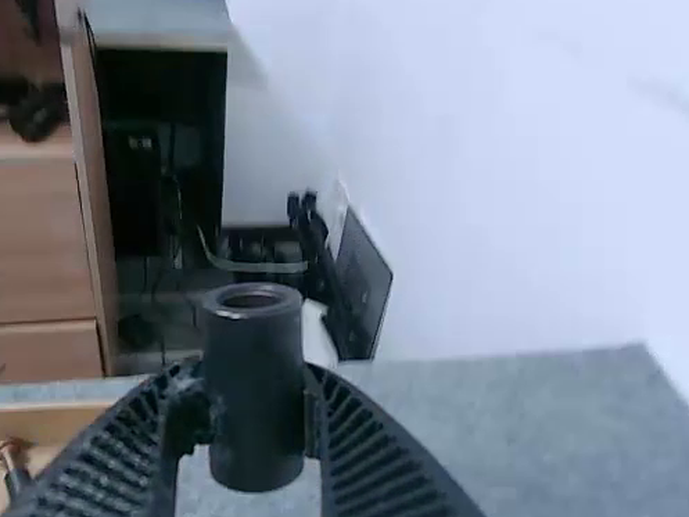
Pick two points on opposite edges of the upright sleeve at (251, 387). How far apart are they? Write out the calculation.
Actual size ≈ 1.8 cm
Edge pixels: (207, 387), (302, 387)
Apparent size = 302 − 207 = 95 px
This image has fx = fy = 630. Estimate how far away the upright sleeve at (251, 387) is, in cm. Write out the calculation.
Depth = focal length × actual size / apparent size = 630 × 1.8 / 95 = 11.9 cm
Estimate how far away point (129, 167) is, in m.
1.543
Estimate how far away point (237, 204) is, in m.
1.608
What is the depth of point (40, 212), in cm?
112.0
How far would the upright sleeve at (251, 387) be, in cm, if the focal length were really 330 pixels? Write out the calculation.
Depth = focal length × actual size / apparent size = 330 × 1.8 / 95 = 6.3 cm
